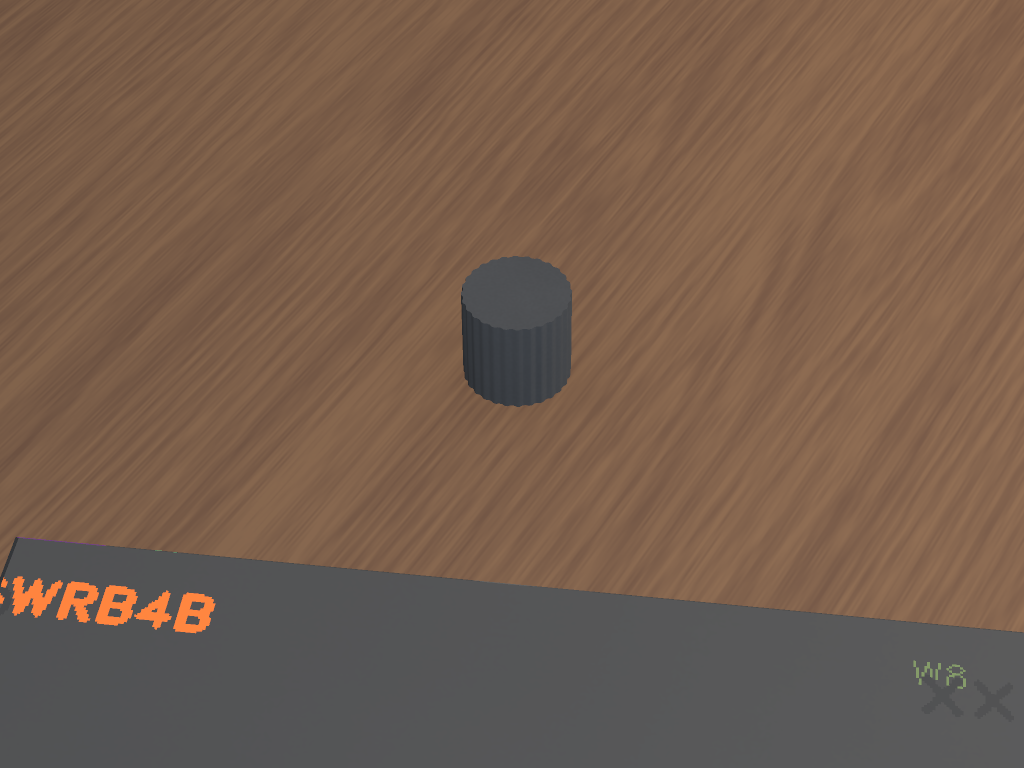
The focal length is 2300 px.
Need the closer of the cap at pixel 516,330 and the spot at 193,635 to the camera. -> spot at 193,635
How long would a straight line from the spot at 471,293 to the spot at 193,635 be, in inches? Leave out the unit. -> 10.2
Does the gap between the lens and the spot at 277,611 exceed 7 inches? True or false? -> true
Report the depth value at the spot at 471,293. I need it in inches. Leave out the unit. -> 21.5
Which of the spot at 222,202 and the spot at 865,685 is at the greater distance from the camera? -> spot at 222,202
For the log: distance between the spot at 222,202 and the cap at pixel 516,330, in inches? Leave out the unit. -> 4.4
What distance is the spot at 459,442 from the camera at, in inches? Leave out the unit. -> 21.5
The spot at 104,537: more than 30 inches from the lens or not? True or false? -> false
